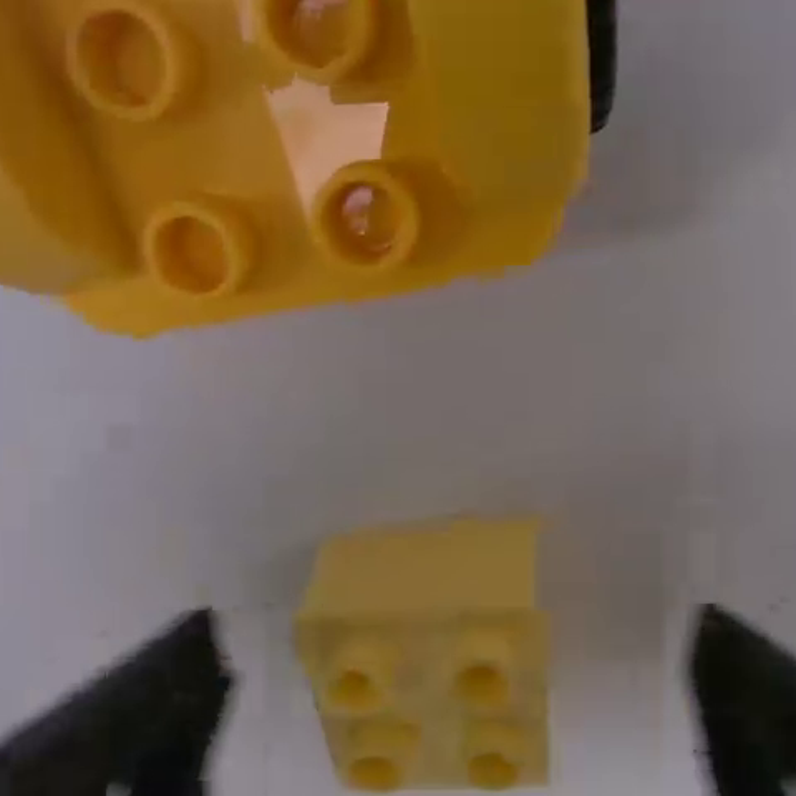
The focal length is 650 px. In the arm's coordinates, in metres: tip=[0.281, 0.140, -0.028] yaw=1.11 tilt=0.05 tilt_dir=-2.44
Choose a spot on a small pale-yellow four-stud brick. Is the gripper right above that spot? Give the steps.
Small pale-yellow four-stud brick: at (427, 665)
Spot straight below the gripper: (457, 644)
Error right in the image: about -0.004 m
Error up in the image: about 0.008 m, ignoring height (the point only appears below the landing spot because of the viewpoint)
Image right, in the arm's axes = (cos(yaw), sin(yaw)) = (cos(1.11), sin(1.11)) = (0.445, 0.896)
Image up, in the arm's axes = (-sin(yaw), cos(yaw)) = (-0.896, 0.445)
Move = error right * image right + error up * image up = -0.004 * (0.445, 0.896) + 0.008 * (-0.896, 0.445) = (-0.009, 0.000) m
Target = tip + move = (0.281, 0.140) + (-0.009, 0.000) = (0.272, 0.140) m
Length of the move = sqrt((-0.009)^2 + 0.000^2) = 0.009 m
Lined up (within 0.02 m)? 0.009 < 0.02, so yes
